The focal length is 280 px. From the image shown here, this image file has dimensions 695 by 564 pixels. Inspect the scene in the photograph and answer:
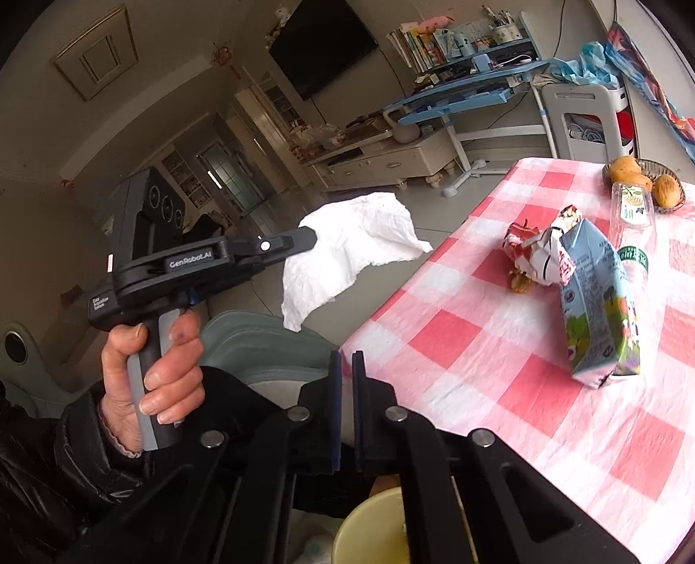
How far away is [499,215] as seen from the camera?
0.340 m

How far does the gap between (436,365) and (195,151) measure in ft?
17.344

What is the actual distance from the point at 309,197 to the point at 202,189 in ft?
8.534

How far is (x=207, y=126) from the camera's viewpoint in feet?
12.675

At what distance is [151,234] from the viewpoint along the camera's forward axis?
162mm

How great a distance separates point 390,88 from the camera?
1571 mm

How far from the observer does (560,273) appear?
0.527ft

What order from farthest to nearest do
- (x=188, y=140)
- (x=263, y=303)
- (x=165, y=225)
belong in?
(x=188, y=140), (x=263, y=303), (x=165, y=225)

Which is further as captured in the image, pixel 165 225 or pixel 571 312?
pixel 165 225

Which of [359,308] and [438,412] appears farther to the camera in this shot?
[359,308]

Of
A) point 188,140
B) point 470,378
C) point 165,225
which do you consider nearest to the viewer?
point 165,225

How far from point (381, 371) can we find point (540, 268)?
0.174m

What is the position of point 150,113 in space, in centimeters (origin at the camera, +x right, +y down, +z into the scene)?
(-262.1, -229.5, 246.5)

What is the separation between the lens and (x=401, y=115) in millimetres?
1201

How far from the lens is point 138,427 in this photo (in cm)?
14.4

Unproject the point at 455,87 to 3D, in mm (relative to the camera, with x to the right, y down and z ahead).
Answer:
(429, -789, 845)

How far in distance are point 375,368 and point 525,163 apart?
0.446 metres

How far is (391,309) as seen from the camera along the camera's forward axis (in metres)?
0.318

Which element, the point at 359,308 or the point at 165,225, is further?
the point at 359,308

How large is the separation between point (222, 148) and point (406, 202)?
4.109 meters

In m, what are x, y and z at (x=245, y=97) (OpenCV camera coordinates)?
(-1.492, -2.734, 3.201)

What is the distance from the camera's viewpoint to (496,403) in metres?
0.174

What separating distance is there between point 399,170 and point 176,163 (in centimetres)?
434.8
